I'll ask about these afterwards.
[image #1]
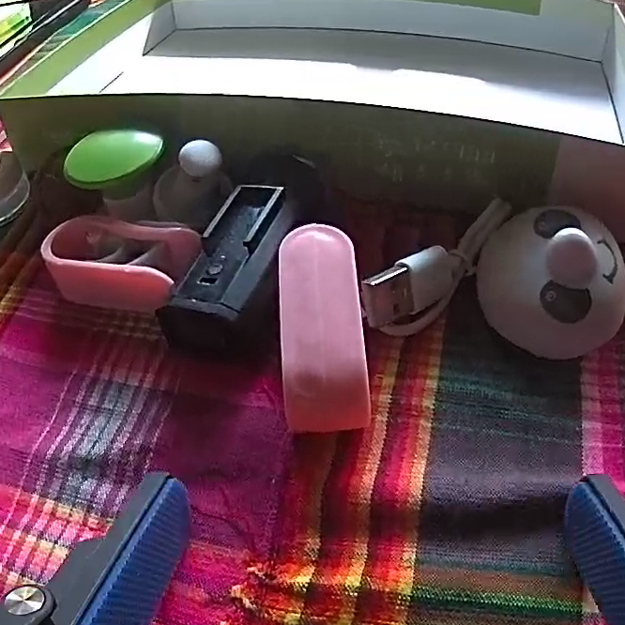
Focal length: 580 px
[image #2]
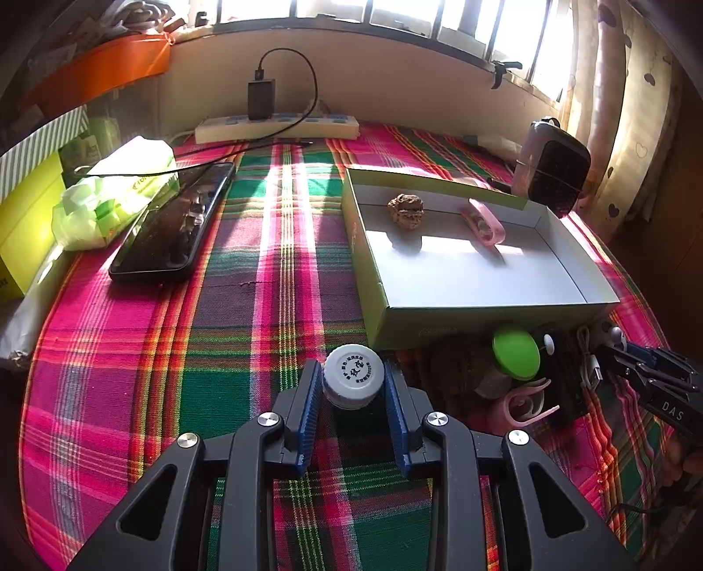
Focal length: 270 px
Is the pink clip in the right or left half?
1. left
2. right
2. right
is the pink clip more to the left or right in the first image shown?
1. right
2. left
2. left
